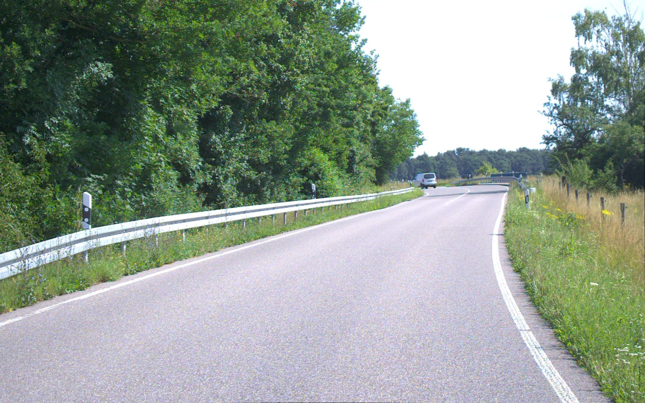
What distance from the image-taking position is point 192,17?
79.3 ft

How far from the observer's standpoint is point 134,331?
440 inches

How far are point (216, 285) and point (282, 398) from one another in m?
7.95

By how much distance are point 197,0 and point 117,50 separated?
2.40m

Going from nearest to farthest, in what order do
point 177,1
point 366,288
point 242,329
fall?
point 242,329, point 366,288, point 177,1

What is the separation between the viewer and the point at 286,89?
36.9 m

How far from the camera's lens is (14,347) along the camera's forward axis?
10163 mm

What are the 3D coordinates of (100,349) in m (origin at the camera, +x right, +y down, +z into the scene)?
(-1.93, 1.32, 10.11)

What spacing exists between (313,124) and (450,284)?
123ft

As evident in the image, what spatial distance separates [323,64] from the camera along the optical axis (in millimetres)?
38092

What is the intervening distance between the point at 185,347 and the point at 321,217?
2677cm

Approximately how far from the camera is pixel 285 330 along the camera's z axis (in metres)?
11.3

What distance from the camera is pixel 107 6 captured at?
23.2m

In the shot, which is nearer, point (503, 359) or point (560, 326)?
point (503, 359)

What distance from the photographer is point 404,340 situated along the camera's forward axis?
10714 millimetres

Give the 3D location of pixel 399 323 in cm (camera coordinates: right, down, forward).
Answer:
(82, 130, 1187)

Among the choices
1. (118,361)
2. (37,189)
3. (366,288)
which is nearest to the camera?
(118,361)

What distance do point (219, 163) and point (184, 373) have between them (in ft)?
84.0

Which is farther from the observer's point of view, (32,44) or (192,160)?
(192,160)

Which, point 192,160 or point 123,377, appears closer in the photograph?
point 123,377

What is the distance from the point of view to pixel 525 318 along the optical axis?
12.5 m

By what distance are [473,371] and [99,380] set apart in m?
2.87

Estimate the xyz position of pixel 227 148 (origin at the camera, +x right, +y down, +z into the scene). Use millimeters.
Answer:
(-2756, -1443, 34038)
